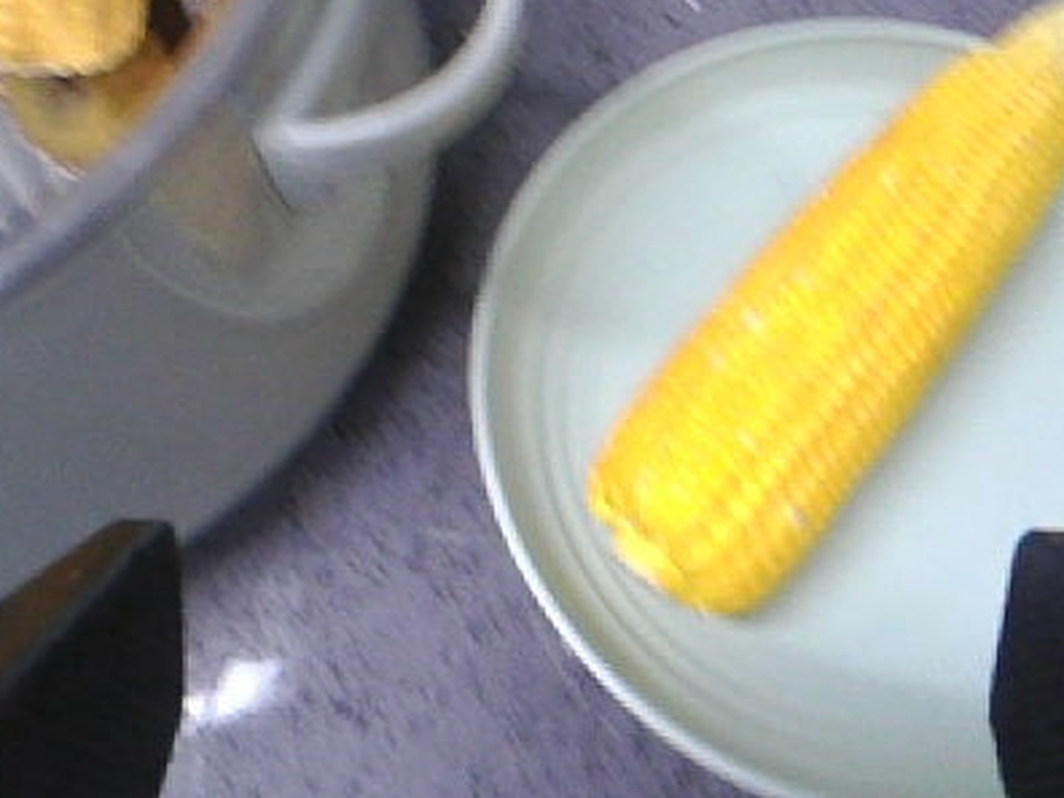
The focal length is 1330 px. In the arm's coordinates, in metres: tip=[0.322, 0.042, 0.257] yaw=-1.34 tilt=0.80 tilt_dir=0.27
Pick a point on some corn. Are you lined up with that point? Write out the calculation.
Corn: pixel (726, 468)
Spot straight below the gripper: (620, 791)
Error right in the picture ≈ 0.023 m
Error up in the picture ≈ 0.061 m
Picture right, in the arm's axes = (cos(yaw), sin(yaw)) = (cos(-1.34), sin(-1.34)) = (0.229, -0.973)
Picture up, in the arm's axes = (-sin(yaw), cos(yaw)) = (0.973, 0.229)
Move = error right × picture right + error up × picture up = 0.023 × (0.229, -0.973) + 0.061 × (0.973, 0.229) = (0.065, -0.008) m
Target = tip + move = (0.322, 0.042) + (0.065, -0.008) = (0.387, 0.034) m
Length of the move = √(0.065² + (-0.008)²) = 0.065 m
Lined up (within 0.02 m)? 0.065 ≥ 0.02, so no
